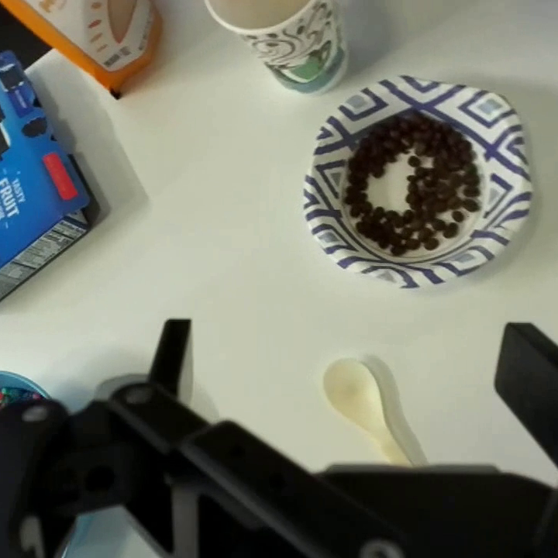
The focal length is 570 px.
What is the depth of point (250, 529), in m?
0.08
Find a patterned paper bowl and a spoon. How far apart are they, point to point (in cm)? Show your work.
Patterned paper bowl: pixel (477, 111), depth ≈ 37.9 cm
Spoon: pixel (350, 384), depth ≈ 40.1 cm
Gap across the image ≈ 20.3 cm
Depth gap = 40.1 - 37.9 = 2.2 cm
Straight-line distance = √(gap across the image² + depth gap²) = √(20.3² + 2.2²) = 20.4 cm
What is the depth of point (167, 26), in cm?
51.8
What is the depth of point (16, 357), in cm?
51.4
